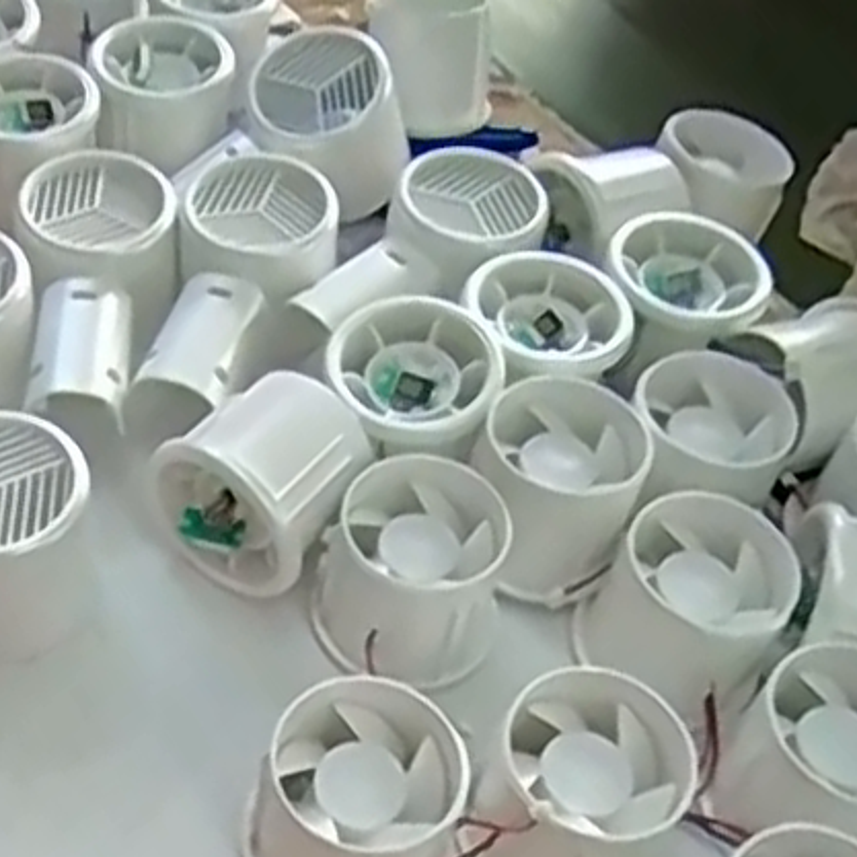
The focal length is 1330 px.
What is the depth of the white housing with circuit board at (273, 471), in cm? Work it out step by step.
Edges: (176, 548), (361, 423)
Physical size ≈ 7.1 cm
Size in the image = √((361 - 176)² + (548 - 423)²) = 223 px
Depth = focal length · physical size / size in the image = 1330 · 7.1 / 223 = 42.3 cm
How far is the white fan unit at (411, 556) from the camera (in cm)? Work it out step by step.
Edges: (417, 453), (419, 689)
Physical size ≈ 7.2 cm
Size in the image = √((419 - 417)² + (689 - 453)²) = 236 px
Depth = focal length · physical size / size in the image = 1330 · 7.2 / 236 = 40.6 cm
